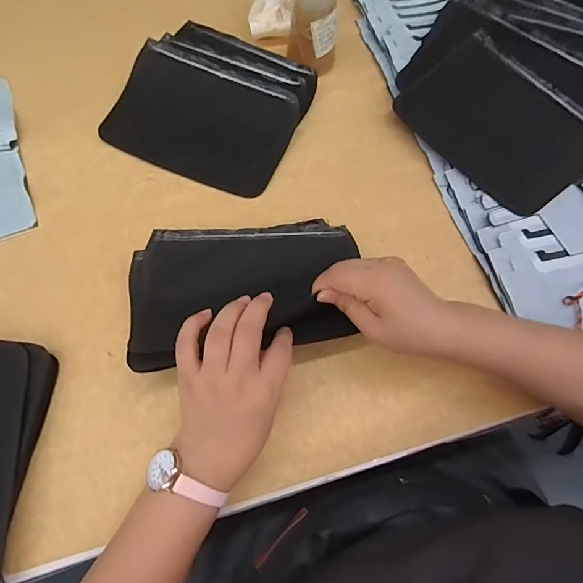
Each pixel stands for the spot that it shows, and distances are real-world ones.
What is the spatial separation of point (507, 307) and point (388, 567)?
281 mm

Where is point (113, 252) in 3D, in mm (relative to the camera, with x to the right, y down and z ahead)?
(-195, -42, 440)

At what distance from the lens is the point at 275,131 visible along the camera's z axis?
495 millimetres

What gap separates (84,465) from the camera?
1.166 feet

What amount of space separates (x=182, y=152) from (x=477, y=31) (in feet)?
1.310

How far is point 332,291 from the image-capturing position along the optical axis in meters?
0.333

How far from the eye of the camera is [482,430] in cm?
36.8

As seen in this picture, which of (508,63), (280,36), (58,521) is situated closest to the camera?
(58,521)

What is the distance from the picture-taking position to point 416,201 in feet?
1.594

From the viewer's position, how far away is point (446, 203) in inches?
18.98

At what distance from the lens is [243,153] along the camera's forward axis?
1.607 ft

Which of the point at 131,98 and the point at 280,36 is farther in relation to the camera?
the point at 280,36

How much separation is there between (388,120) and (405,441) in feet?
1.313

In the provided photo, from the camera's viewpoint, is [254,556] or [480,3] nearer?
[254,556]

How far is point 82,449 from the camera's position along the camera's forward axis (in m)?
0.362

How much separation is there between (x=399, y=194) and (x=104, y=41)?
1.624 feet

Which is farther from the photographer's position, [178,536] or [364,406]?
[364,406]

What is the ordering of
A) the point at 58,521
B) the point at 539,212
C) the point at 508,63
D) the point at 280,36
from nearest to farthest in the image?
the point at 58,521, the point at 539,212, the point at 508,63, the point at 280,36

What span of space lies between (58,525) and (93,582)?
0.290ft

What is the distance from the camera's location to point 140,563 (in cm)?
27.2

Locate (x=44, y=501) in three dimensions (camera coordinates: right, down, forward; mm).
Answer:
(-210, 178, 342)

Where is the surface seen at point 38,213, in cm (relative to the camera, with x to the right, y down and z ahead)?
(-28.6, -8.8, 45.5)

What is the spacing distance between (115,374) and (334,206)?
296 mm
